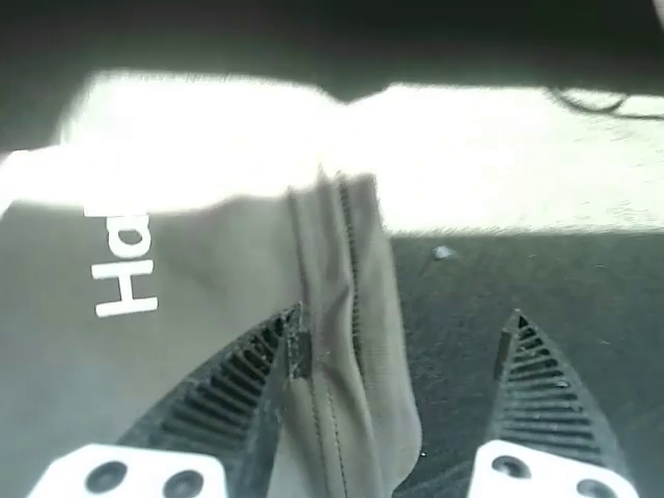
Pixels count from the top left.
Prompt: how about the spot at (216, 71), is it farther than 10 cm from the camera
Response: Yes

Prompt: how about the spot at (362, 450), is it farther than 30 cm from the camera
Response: No

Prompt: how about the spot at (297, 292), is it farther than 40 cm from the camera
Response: No

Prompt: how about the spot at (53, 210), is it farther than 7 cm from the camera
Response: Yes

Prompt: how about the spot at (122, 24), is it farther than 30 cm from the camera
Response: No

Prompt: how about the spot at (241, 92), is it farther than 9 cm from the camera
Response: Yes

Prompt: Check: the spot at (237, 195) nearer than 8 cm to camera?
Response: No

